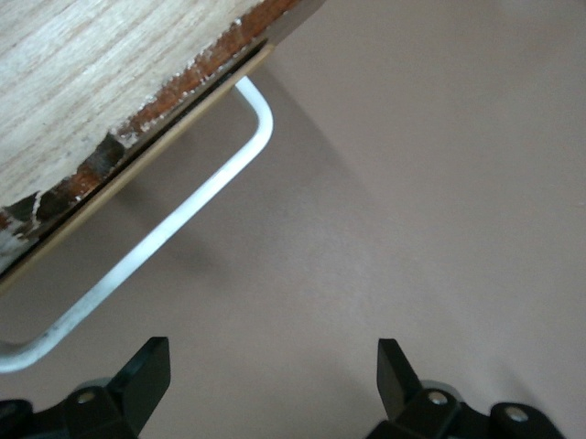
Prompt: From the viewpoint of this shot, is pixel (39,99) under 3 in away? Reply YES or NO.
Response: NO

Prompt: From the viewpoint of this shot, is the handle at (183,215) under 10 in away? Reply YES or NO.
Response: YES

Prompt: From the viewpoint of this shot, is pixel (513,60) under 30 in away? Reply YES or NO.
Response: YES

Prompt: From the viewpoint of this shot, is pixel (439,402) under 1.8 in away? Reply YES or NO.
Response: NO

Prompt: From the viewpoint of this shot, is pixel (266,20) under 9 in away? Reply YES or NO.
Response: YES

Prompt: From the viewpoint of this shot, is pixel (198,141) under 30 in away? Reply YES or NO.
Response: YES

